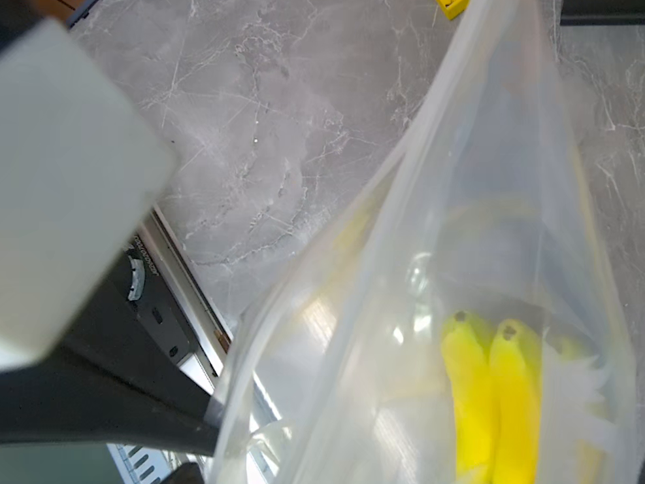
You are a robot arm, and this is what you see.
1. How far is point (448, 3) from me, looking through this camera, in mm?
347 millimetres
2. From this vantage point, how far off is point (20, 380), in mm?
113 millimetres
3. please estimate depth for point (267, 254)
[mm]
412 millimetres
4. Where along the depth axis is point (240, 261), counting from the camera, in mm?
423 millimetres
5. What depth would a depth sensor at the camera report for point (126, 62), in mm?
504 millimetres
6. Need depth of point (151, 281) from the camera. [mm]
454 millimetres
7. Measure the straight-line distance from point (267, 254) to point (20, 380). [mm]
301 millimetres
